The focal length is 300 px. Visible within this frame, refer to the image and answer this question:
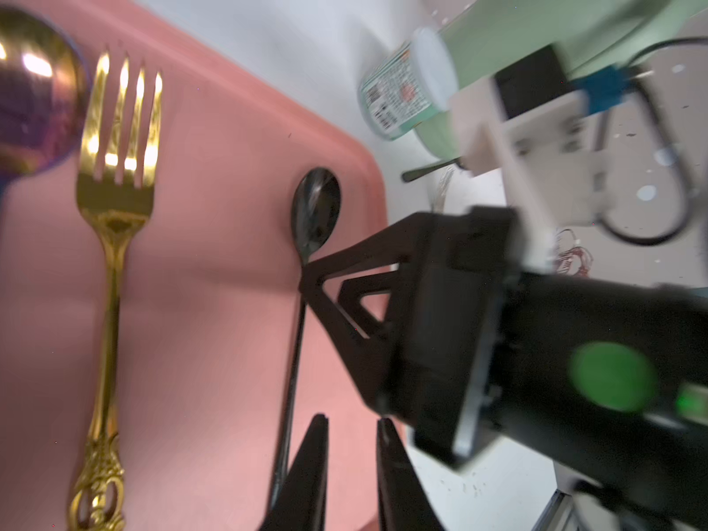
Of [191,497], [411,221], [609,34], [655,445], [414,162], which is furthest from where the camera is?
[414,162]

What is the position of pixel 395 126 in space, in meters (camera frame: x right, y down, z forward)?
(0.040, -0.127, 0.287)

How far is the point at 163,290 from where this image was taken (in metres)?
0.14

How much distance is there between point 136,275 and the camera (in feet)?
0.43

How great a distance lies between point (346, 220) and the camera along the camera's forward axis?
238 millimetres

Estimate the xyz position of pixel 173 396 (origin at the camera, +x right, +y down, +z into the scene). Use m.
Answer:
(-0.080, 0.054, 0.134)

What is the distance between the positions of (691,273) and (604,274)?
10.2cm

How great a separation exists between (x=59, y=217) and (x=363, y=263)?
12.1cm

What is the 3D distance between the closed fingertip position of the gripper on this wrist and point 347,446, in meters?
0.12

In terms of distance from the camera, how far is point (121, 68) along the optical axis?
0.14 m

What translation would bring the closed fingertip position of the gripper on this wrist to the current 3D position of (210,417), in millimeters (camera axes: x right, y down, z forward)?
(-69, 19, 47)

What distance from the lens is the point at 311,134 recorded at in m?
0.23

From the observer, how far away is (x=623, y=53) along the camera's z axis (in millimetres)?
219

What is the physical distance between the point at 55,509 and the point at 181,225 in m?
0.11

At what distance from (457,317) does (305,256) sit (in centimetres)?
13.0

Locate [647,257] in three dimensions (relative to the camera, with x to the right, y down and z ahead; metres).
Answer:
(0.475, -0.012, 0.479)

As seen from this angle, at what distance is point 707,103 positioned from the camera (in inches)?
17.65

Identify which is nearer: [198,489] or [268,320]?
[198,489]

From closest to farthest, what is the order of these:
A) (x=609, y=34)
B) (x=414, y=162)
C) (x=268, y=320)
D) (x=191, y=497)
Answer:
(x=191, y=497) → (x=268, y=320) → (x=609, y=34) → (x=414, y=162)

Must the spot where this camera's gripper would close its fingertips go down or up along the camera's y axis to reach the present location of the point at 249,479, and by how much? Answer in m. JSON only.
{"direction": "down", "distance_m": 0.051}

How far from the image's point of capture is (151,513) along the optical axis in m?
0.12

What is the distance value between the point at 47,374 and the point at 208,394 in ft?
0.19

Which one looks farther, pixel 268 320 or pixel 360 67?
pixel 360 67

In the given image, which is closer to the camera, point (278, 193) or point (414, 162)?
point (278, 193)

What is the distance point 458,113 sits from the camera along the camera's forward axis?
129mm

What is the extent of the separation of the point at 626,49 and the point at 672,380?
10.38 inches

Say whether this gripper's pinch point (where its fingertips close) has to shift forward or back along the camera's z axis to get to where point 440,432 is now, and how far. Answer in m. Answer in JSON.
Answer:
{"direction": "back", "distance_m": 0.023}
